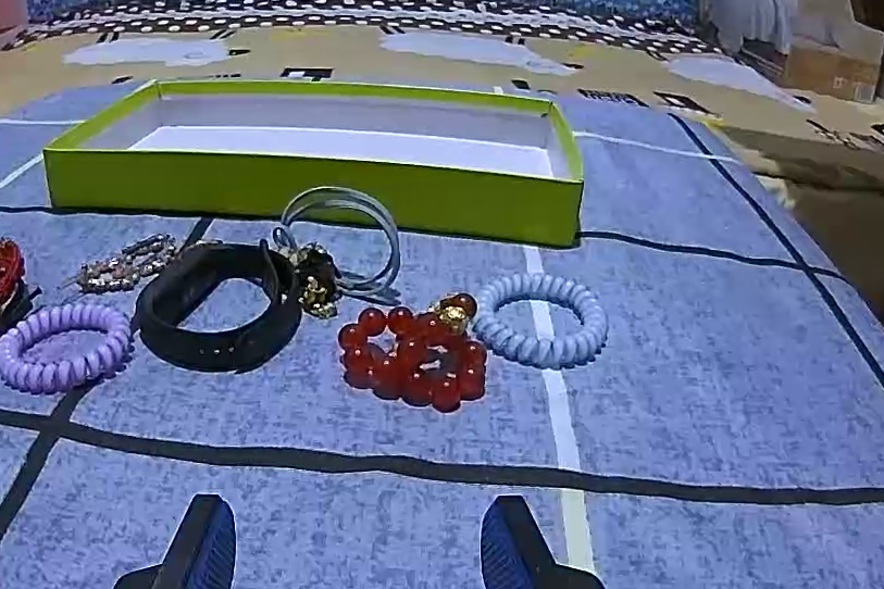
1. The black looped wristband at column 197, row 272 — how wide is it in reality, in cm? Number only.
5.9
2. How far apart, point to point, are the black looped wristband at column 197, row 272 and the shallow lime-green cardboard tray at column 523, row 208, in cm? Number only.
14.7
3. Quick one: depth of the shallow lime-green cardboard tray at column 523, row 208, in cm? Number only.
29.2
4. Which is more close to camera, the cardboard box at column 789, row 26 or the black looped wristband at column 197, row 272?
black looped wristband
